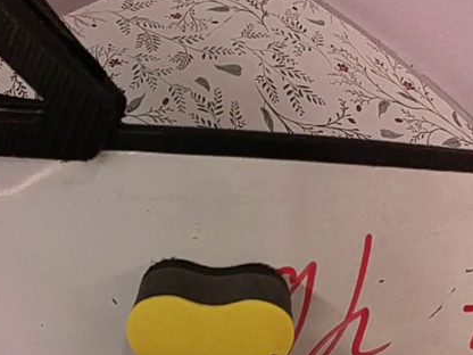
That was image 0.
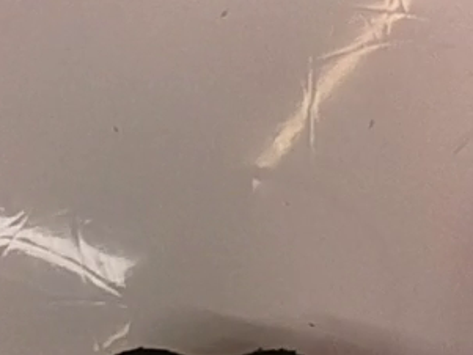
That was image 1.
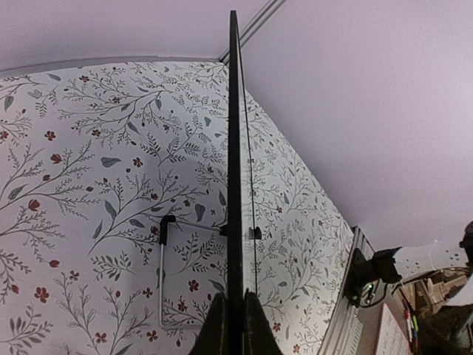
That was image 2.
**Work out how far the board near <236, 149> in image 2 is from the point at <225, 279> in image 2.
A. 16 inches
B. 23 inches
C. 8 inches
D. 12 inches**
D

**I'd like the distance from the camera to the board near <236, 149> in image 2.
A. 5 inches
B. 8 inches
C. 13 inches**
A

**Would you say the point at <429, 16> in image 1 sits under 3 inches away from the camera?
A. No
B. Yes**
A

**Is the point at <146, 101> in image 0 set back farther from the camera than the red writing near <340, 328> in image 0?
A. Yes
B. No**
A

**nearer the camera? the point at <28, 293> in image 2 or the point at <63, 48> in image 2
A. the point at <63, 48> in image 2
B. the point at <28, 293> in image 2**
B

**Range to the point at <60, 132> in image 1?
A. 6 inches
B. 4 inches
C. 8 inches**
B

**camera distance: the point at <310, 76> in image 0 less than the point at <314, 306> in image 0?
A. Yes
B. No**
B

